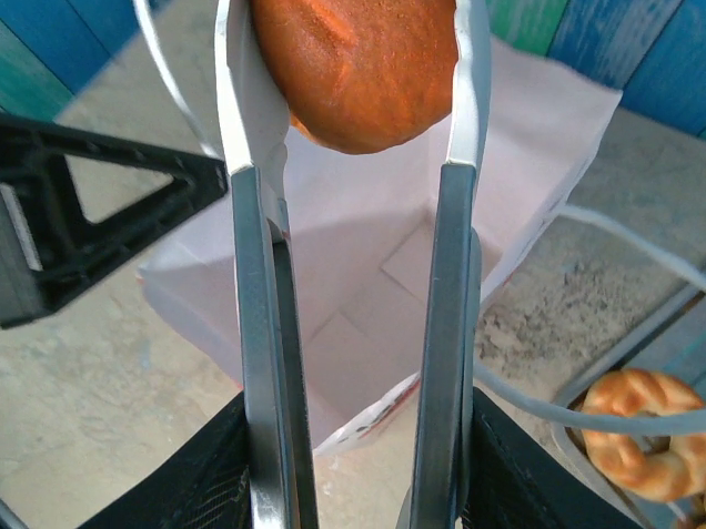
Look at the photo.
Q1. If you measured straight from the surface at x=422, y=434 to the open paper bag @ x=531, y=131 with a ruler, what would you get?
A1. Approximately 21.2 centimetres

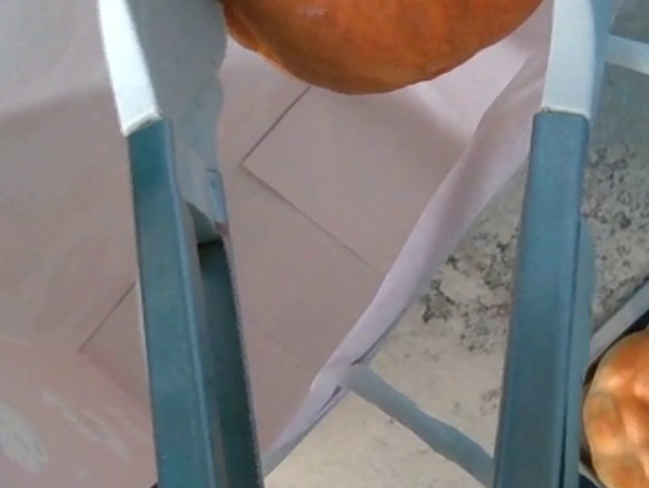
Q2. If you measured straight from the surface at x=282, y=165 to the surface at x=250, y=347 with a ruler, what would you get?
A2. Approximately 10.3 centimetres

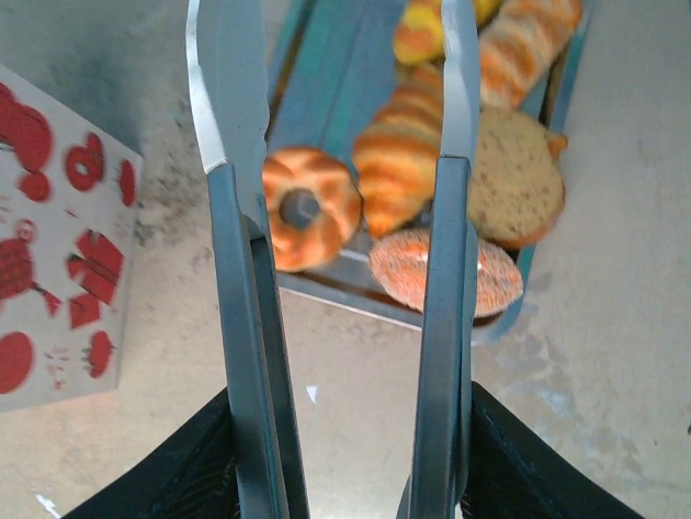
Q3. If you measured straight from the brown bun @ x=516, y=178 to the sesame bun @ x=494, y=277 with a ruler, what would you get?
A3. Approximately 8.4 centimetres

